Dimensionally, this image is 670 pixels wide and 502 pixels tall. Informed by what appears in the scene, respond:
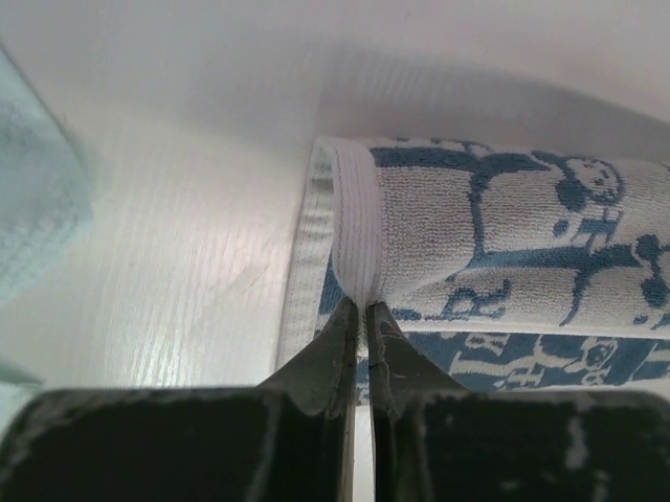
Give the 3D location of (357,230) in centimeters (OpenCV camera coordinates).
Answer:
(0.7, -0.6, 13.3)

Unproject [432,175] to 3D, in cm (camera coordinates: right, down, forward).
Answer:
(3.2, -2.4, 14.3)

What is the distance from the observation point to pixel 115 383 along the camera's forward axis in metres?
0.202

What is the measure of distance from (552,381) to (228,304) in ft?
0.669

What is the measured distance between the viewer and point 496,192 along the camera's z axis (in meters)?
0.147

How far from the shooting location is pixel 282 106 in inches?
5.99

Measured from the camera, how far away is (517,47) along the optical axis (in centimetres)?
15.9

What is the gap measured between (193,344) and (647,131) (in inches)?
8.83

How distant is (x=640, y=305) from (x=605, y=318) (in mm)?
18

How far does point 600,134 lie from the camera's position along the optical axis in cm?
18.8

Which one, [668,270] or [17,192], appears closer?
[17,192]

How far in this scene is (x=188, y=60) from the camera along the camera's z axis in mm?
138

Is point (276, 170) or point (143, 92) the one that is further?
point (276, 170)

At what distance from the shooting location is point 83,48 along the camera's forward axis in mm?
131

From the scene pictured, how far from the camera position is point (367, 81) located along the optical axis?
6.05 inches

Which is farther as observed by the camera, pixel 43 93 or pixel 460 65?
pixel 460 65

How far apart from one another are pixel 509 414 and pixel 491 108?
0.526 ft

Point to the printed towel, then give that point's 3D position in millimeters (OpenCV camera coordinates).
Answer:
(550, 241), at (78, -4, 156)
